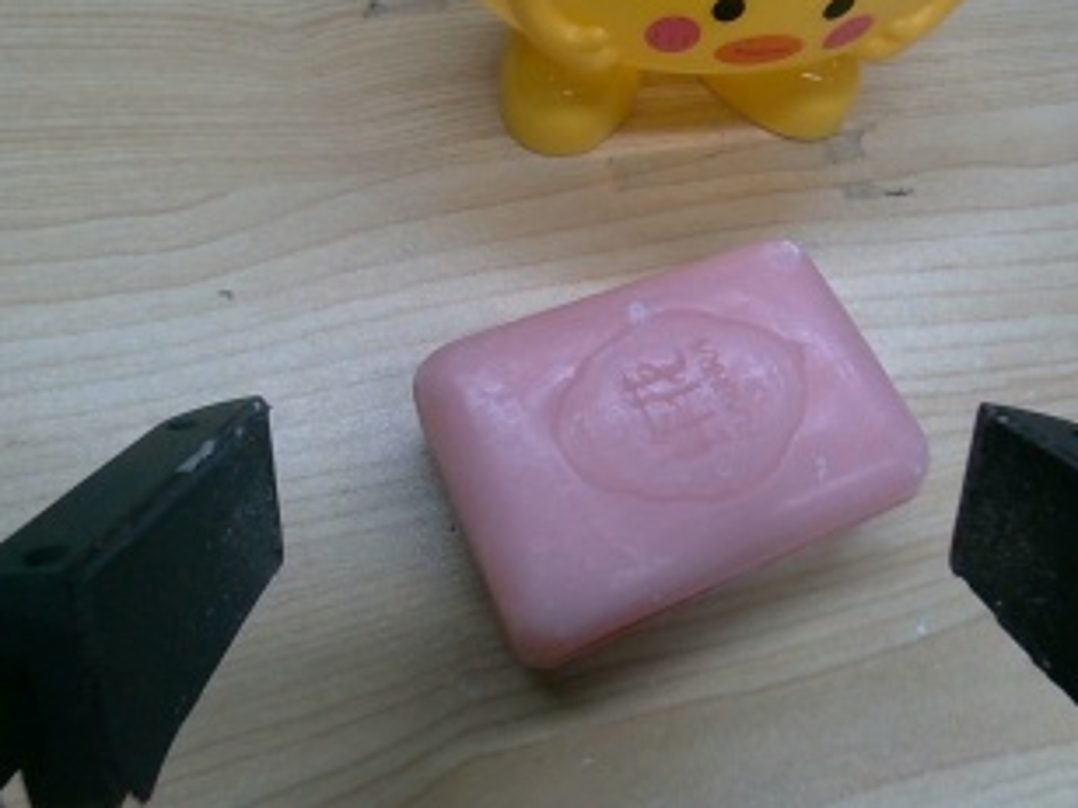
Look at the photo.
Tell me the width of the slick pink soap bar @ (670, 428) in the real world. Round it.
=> 5 centimetres
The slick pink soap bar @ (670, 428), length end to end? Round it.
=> 7 centimetres
